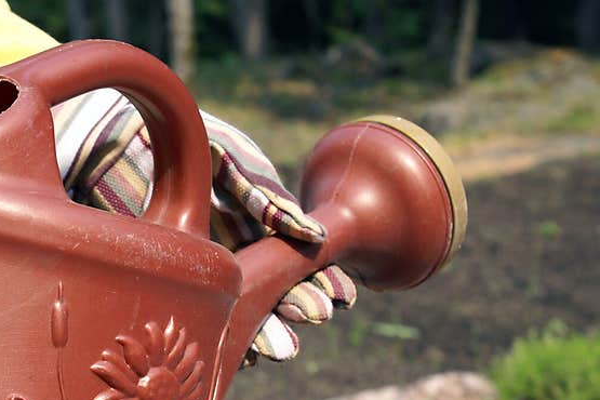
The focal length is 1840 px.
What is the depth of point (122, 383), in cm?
72.4
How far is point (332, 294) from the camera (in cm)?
84.1
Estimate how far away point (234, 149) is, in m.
0.799
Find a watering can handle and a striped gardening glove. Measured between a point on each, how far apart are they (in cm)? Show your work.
Watering can handle: pixel (154, 109), depth ≈ 75.1 cm
Striped gardening glove: pixel (234, 200), depth ≈ 82.6 cm
Offset in the image plane ≈ 4.8 cm
Depth offset = 82.6 - 75.1 = 7.5 cm
Distance = √(offset in the image plane² + depth offset²) = √(4.8² + 7.5²) = 8.9 cm
